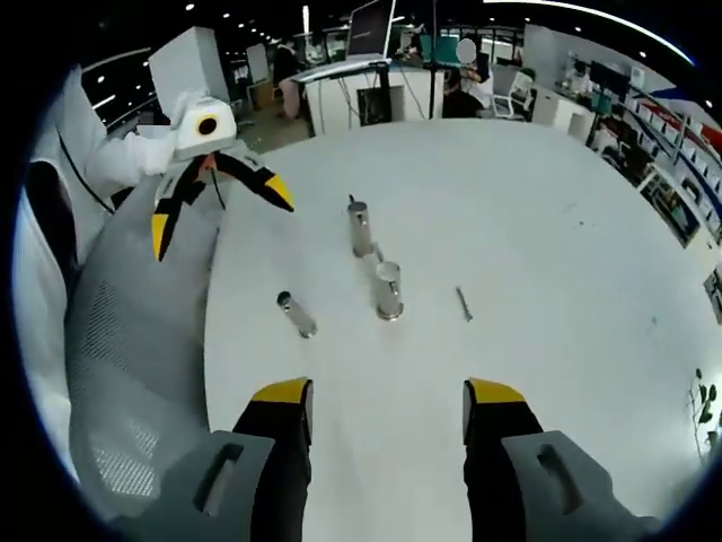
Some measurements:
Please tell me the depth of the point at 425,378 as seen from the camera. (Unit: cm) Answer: 19.3 cm
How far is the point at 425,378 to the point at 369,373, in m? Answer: 0.050 m
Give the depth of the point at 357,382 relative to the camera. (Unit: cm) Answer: 19.5 cm
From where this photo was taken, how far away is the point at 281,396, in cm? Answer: 8.5 cm
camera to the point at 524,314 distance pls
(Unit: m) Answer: 0.219 m
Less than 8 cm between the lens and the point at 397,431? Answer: No
